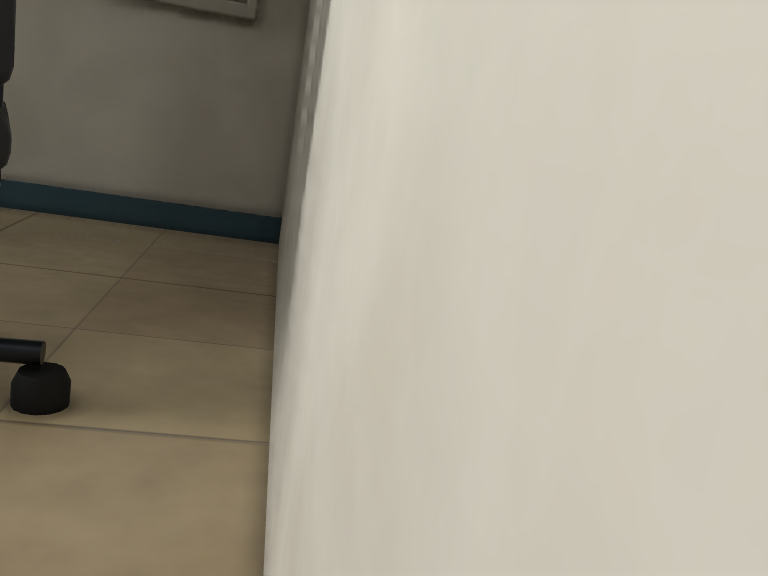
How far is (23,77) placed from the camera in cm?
252.1

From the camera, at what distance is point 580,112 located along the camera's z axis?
0.355 ft

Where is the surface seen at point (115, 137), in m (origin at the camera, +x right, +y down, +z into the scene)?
(-0.996, -0.558, 2.614)

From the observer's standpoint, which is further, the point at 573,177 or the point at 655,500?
the point at 573,177

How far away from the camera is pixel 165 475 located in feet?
3.360

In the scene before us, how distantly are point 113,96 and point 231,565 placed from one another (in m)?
2.164

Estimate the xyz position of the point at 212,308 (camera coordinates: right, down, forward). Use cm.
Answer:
(-44.4, 5.3, 182.4)

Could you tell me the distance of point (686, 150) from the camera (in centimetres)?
7.9

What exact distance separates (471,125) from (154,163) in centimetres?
267.5

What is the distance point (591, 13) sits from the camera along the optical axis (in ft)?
0.356

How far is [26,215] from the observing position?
99.15 inches

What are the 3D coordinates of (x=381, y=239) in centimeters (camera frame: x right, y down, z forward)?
(-0.1, -1.9, 28.2)

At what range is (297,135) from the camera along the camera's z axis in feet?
6.270

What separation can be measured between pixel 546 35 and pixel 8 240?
2338mm

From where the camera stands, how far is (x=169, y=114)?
8.592 feet

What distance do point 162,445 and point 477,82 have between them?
1050 millimetres

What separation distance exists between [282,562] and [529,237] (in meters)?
0.525

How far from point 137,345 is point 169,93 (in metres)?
1.414

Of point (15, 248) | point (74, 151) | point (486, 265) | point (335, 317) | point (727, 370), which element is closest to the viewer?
point (727, 370)

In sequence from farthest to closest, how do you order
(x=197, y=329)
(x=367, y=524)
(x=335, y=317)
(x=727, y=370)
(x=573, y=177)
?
(x=197, y=329), (x=335, y=317), (x=367, y=524), (x=573, y=177), (x=727, y=370)

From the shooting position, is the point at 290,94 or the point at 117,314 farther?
the point at 290,94

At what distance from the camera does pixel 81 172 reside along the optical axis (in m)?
2.630

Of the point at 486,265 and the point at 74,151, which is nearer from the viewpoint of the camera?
the point at 486,265
